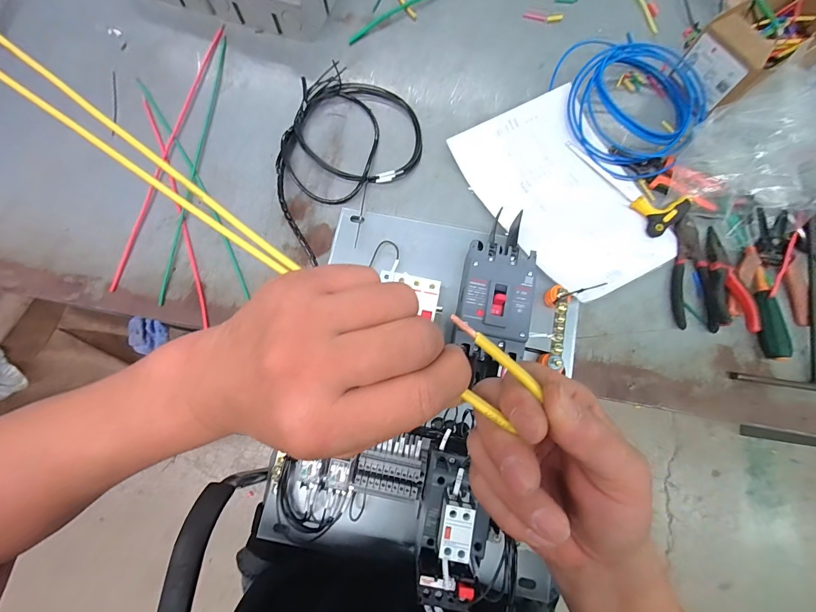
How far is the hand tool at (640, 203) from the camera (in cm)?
49.2
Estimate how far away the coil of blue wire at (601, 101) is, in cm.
50.5
